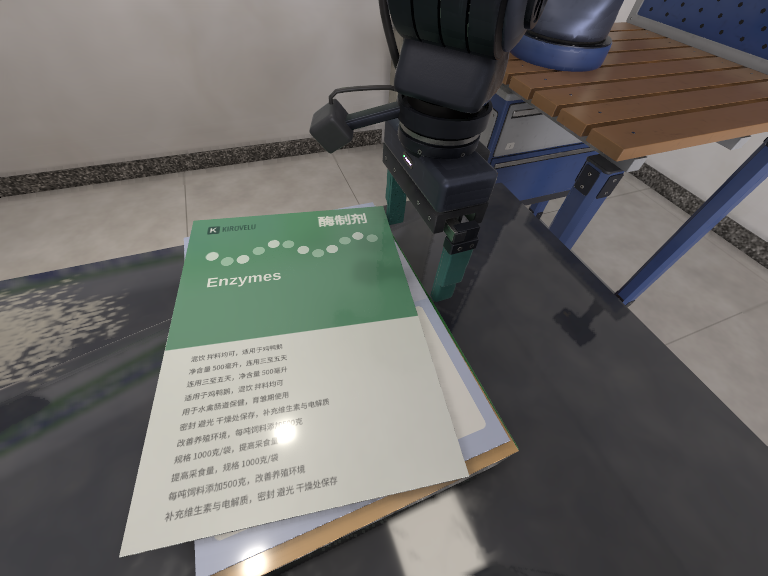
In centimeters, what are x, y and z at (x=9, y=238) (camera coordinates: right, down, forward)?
(-158.1, -20.9, 141.1)

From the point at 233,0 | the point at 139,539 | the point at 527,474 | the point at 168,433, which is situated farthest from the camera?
the point at 233,0

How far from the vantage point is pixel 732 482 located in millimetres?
287

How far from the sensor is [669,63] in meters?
0.737

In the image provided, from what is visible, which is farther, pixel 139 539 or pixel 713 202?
pixel 713 202

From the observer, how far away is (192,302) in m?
0.296

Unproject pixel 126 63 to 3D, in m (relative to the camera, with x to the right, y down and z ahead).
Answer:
(-1.071, -0.934, 1.391)

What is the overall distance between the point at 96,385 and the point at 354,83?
1.891m

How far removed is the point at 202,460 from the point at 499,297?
329mm

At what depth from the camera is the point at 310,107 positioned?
1788 mm

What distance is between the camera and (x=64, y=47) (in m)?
1.291

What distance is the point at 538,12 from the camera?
0.623 ft

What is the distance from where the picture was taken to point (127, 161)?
5.433ft

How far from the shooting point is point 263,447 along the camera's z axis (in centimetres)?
22.6

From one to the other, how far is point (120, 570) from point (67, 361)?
194 millimetres

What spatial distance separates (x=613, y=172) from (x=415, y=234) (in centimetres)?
34.1

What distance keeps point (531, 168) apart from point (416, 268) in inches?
25.48

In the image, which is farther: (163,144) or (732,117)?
(163,144)

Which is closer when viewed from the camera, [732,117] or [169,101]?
[732,117]

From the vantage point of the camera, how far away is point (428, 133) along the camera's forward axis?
23.1 cm

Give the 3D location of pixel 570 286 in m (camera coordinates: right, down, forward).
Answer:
(0.233, -0.002, 0.417)

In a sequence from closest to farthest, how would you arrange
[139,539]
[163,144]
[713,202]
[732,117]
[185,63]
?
1. [139,539]
2. [732,117]
3. [713,202]
4. [185,63]
5. [163,144]

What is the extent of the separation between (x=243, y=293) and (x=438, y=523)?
0.249 m
